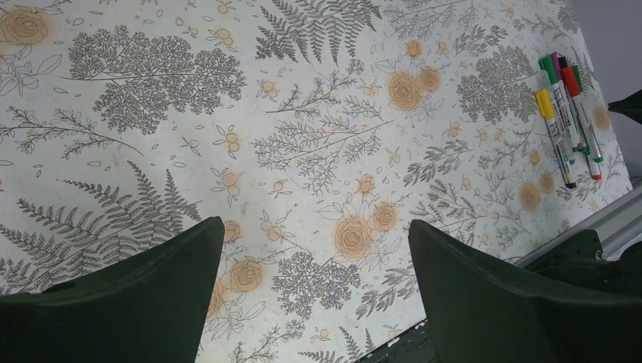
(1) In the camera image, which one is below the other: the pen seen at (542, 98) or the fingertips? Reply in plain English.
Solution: The fingertips appear below the pen seen at (542, 98) in the camera image.
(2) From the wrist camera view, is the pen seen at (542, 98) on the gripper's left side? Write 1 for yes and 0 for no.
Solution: 0
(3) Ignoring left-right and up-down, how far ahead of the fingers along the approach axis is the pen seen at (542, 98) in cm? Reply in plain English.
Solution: 29.1 centimeters along the approach axis.
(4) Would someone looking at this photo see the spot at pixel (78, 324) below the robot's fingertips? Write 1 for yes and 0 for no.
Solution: 1.
